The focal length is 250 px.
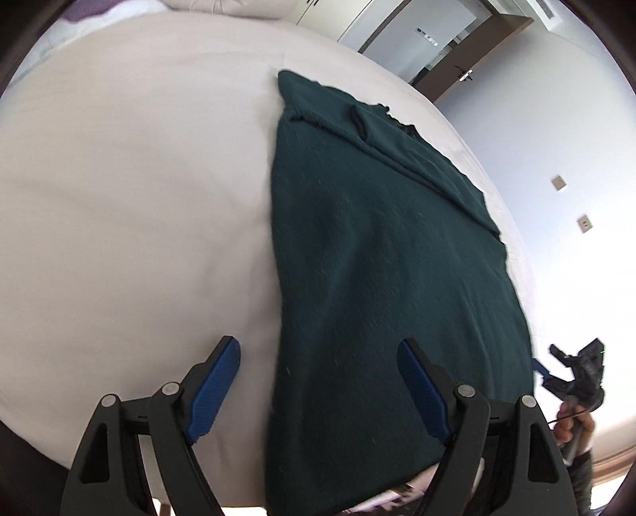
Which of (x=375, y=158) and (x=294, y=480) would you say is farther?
(x=375, y=158)

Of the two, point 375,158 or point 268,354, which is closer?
point 268,354

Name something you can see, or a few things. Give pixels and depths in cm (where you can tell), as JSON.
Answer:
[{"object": "white bed", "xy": [131, 206], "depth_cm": 12.5}, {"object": "door", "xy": [469, 60]}, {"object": "dark green knit garment", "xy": [382, 258], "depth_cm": 19.6}]

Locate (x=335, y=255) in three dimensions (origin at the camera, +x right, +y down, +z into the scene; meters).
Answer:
(0.012, -0.014, 0.172)

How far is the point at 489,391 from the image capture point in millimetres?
210

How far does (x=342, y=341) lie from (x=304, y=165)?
15.1 centimetres

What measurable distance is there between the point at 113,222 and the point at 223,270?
0.281ft

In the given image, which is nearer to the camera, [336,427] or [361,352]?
[336,427]

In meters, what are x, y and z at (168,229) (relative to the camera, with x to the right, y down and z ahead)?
(-0.095, -0.029, 0.134)

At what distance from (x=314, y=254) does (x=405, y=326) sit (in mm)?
88

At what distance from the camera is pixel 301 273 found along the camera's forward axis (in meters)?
0.15

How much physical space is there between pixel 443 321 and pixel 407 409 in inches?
3.79

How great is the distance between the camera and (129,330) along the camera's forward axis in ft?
0.33

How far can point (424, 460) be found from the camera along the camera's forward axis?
0.13 meters

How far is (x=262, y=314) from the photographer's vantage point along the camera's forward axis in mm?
142

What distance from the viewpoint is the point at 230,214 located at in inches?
6.29

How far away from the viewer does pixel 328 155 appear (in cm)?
22.7

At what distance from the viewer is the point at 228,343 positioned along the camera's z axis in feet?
0.35
